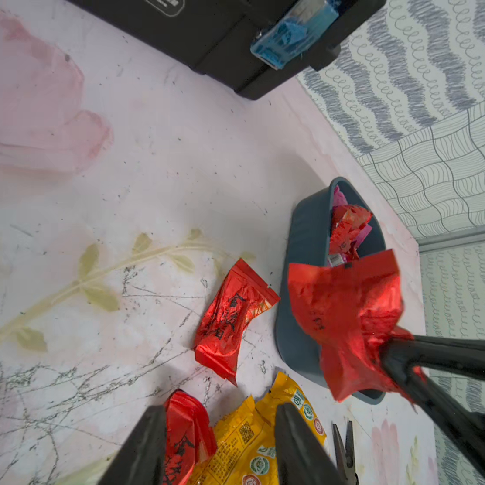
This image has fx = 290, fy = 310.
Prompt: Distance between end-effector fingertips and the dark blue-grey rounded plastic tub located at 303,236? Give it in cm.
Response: Approximately 29.2 cm.

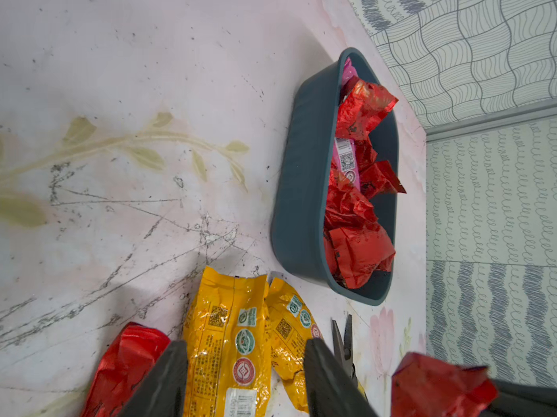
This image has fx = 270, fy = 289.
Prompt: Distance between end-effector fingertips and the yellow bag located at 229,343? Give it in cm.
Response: Approximately 10.1 cm.

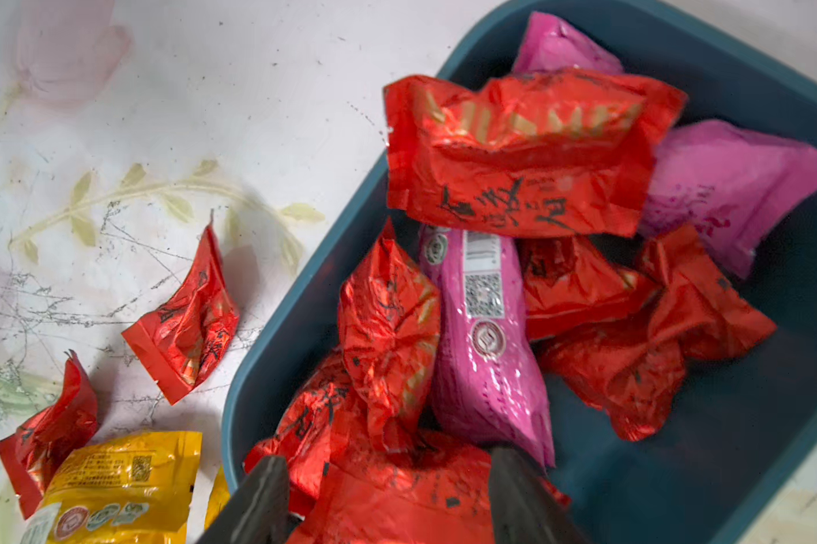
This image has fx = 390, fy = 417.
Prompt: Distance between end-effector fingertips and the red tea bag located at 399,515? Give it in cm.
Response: Approximately 4.7 cm.

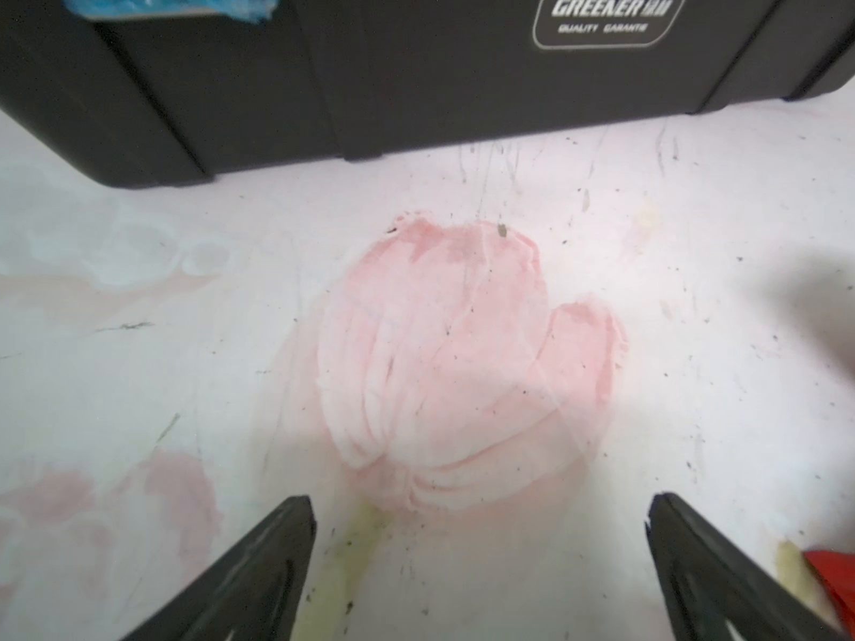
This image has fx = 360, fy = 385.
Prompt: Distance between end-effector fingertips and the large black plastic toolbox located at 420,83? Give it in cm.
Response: Approximately 13.8 cm.

